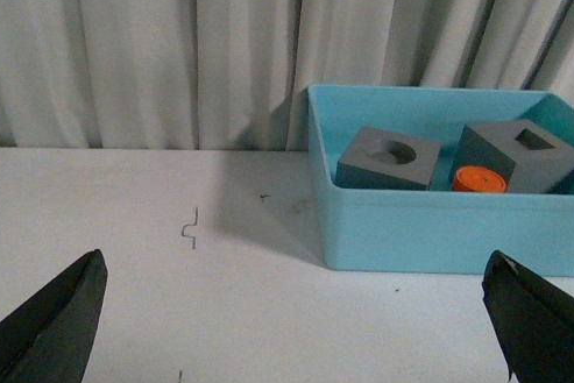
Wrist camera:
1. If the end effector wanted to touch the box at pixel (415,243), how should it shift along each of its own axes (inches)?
Right 6.1 inches; down 8.7 inches; forward 10.3 inches
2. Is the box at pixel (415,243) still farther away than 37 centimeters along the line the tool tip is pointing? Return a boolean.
False
